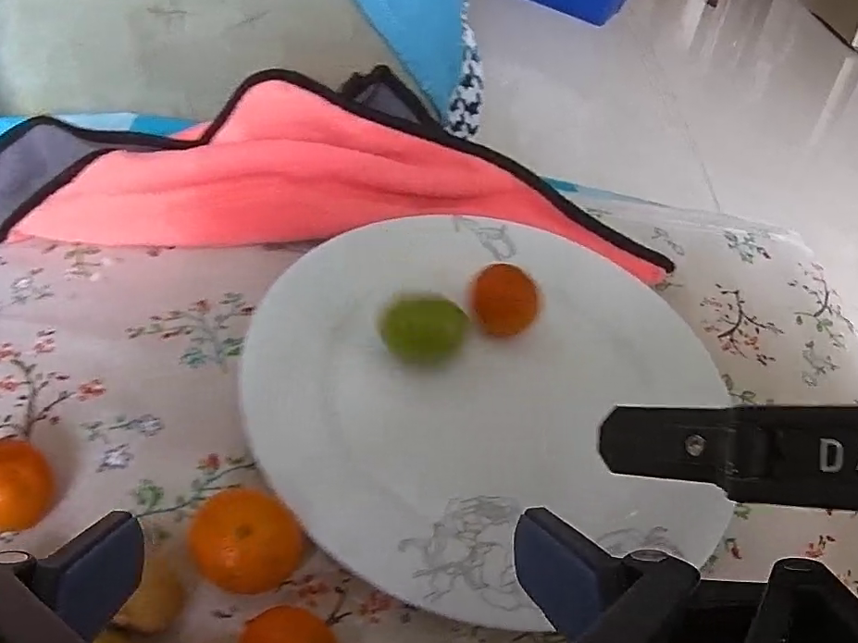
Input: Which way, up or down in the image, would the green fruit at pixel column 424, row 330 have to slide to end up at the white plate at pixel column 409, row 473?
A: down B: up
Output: A: down
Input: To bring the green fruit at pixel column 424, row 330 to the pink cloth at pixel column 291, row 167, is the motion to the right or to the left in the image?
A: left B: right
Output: A: left
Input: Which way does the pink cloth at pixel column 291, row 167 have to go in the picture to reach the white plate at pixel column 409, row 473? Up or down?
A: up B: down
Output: B: down
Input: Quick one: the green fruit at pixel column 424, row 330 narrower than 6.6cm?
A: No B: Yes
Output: B: Yes
